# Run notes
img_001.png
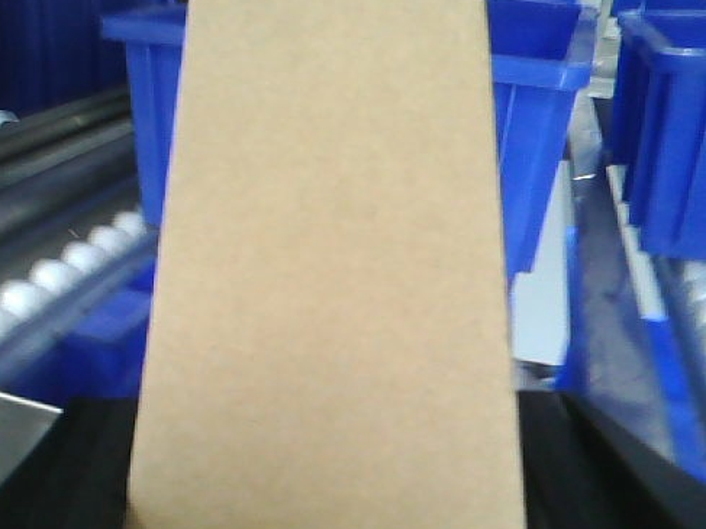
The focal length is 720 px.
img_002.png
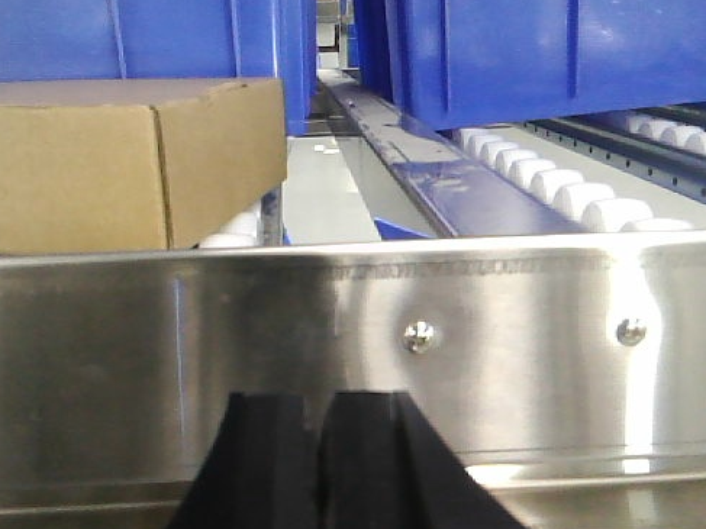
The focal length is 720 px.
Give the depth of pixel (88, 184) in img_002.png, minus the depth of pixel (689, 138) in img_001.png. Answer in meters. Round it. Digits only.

-0.35

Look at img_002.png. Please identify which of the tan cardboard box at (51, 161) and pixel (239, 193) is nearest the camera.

tan cardboard box at (51, 161)

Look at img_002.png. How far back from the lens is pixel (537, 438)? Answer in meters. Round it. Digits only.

0.21

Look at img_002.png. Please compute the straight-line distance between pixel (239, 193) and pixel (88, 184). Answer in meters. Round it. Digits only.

0.10

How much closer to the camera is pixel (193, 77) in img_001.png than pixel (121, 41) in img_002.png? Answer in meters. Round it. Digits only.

0.29

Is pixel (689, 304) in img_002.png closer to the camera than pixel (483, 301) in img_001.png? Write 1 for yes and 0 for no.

0

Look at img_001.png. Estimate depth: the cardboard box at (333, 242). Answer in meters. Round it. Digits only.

0.10

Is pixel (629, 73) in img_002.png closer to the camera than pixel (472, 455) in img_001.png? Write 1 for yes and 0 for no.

0

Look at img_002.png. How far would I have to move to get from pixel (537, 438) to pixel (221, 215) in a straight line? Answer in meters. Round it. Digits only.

0.15

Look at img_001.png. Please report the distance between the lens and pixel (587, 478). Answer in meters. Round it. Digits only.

0.09

